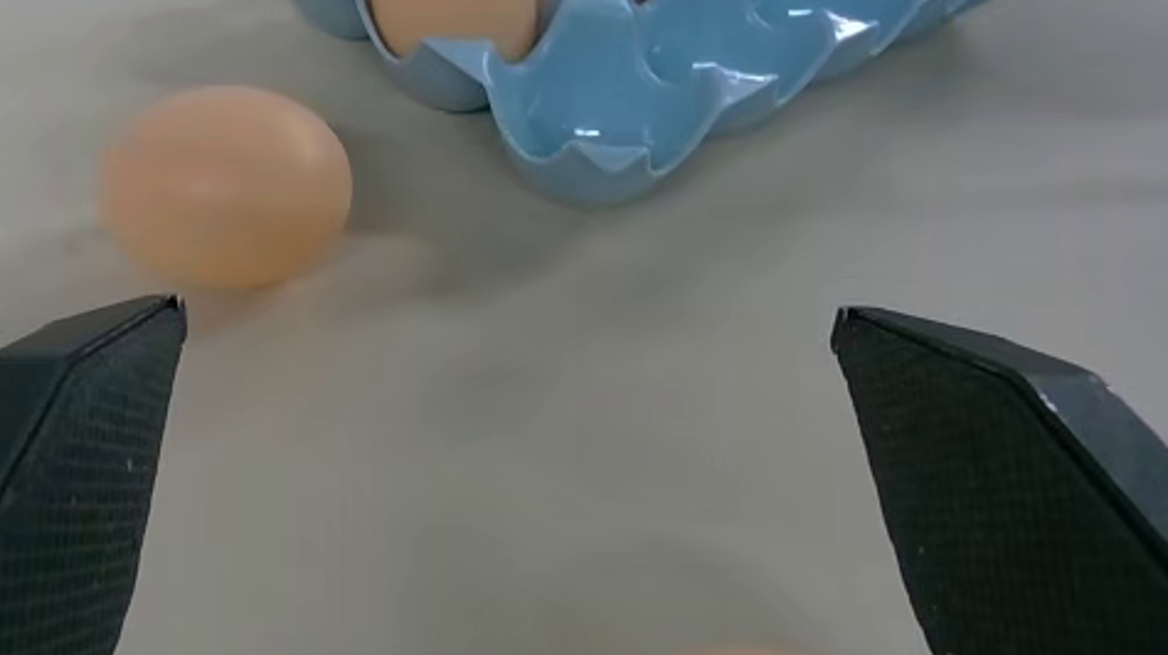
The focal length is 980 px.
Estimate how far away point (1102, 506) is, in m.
0.064
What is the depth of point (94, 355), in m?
0.080
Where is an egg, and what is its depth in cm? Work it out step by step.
Position in the image: (227, 183)
Opposite edges: (102, 187), (351, 187)
Span in pixels = 351 − 102 = 249 px
True span ≈ 4.7 cm
Distance from the camera = focal length × true span / span in pixels = 980 × 4.7 / 249 = 18.5 cm
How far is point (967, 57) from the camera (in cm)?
31.0
